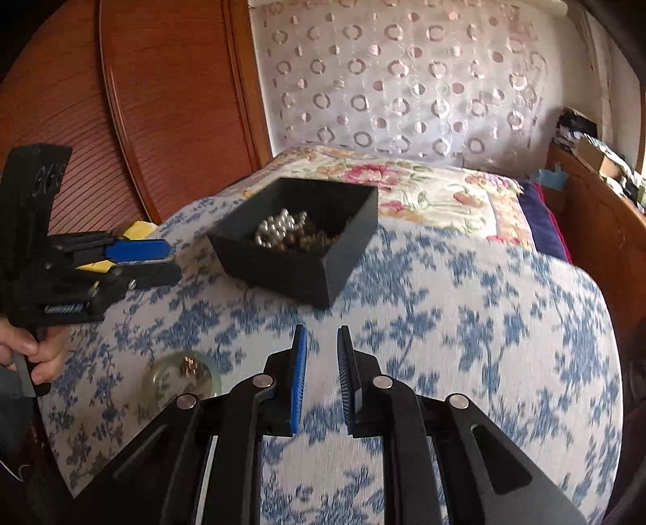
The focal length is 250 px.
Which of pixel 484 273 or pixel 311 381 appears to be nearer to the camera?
pixel 311 381

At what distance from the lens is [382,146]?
6.014 feet

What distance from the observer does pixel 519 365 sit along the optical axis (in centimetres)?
13.9

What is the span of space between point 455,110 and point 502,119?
39.2 centimetres

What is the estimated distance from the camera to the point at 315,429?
0.449ft

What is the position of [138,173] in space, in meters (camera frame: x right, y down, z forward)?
(-0.682, -0.366, 0.683)

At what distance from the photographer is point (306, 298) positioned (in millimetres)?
207

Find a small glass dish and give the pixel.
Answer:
[182,379]

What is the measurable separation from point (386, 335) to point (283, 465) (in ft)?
0.397

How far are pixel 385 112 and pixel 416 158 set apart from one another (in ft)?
1.505

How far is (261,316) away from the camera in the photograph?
21.0 centimetres

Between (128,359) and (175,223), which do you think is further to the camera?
(175,223)

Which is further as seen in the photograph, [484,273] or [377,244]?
[377,244]

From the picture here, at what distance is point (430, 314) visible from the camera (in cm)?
19.0

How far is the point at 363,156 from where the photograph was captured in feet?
4.155

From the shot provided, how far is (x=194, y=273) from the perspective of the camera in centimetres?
26.4

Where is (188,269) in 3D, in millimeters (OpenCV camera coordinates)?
(-162, -4, 272)

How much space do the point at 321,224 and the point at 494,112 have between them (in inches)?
76.47
